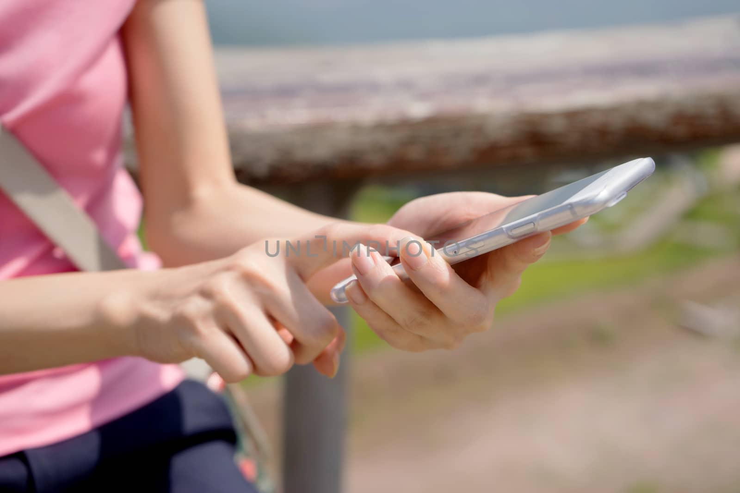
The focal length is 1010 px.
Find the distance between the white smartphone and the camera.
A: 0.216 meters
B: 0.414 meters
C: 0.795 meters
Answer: B
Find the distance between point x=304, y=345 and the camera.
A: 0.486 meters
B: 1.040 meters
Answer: A
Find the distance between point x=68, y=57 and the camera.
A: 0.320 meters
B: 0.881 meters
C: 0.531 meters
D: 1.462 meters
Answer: C
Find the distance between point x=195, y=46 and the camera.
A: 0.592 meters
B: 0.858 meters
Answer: A
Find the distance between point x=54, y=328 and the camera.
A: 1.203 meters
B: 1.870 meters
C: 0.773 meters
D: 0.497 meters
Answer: D
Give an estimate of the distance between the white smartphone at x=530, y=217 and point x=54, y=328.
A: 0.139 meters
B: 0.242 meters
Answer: B
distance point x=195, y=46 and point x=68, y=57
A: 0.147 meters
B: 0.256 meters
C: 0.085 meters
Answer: C
